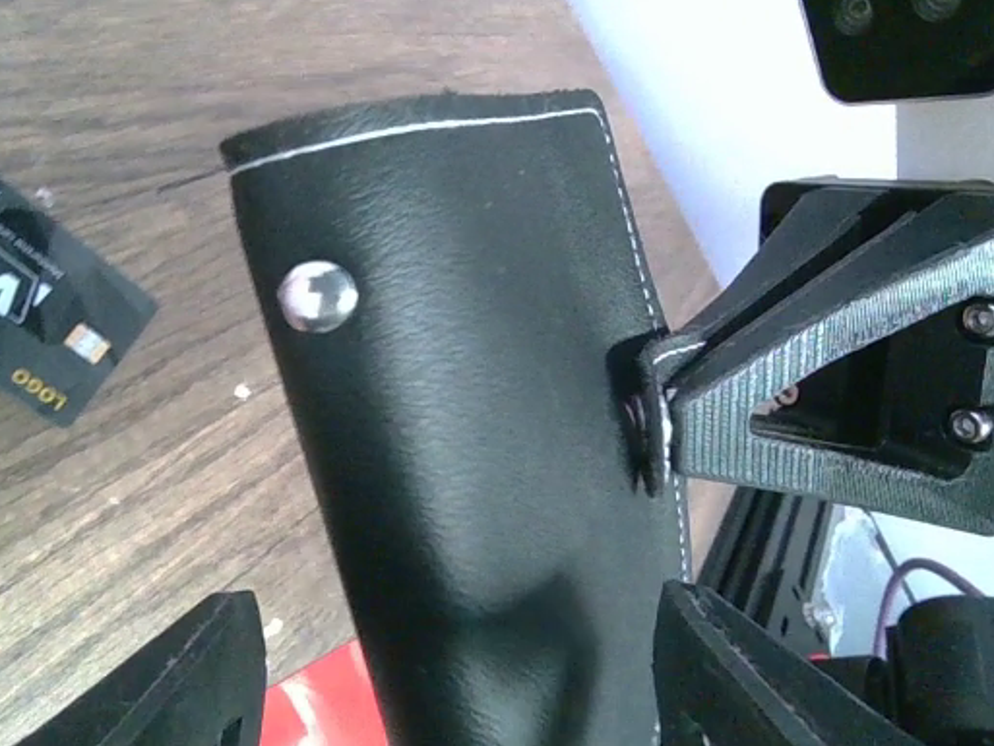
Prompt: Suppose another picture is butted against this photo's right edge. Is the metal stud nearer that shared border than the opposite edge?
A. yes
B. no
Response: B

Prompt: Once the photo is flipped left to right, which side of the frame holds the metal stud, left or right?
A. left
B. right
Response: B

